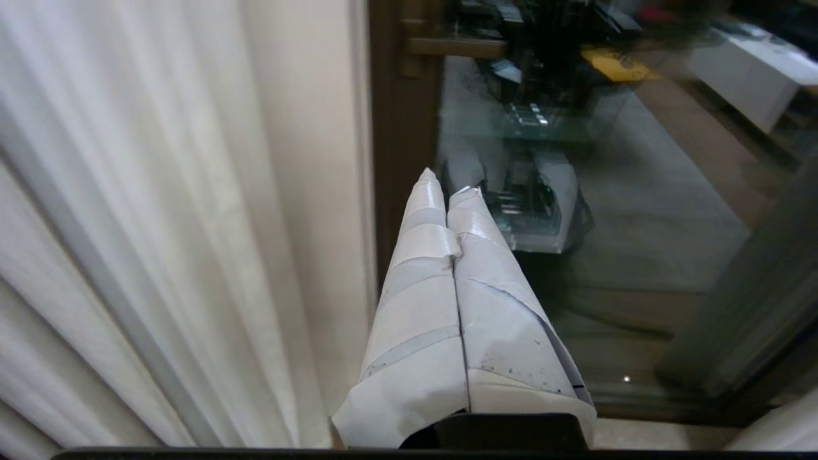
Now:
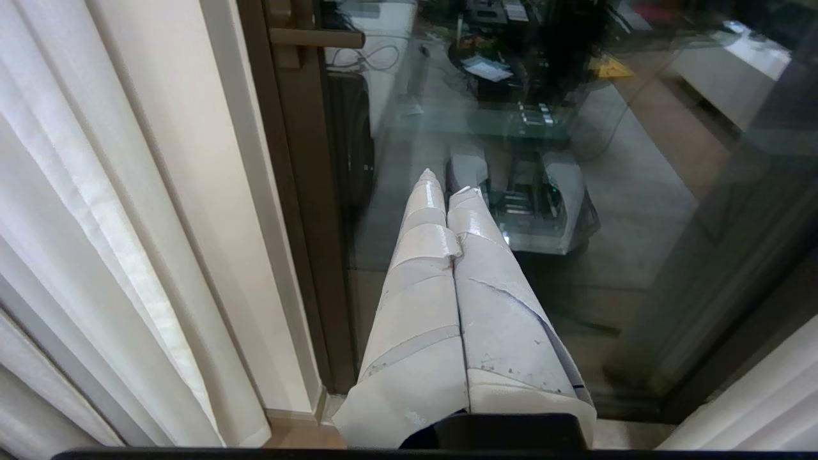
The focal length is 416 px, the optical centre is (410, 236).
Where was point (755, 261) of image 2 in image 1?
[778, 260]
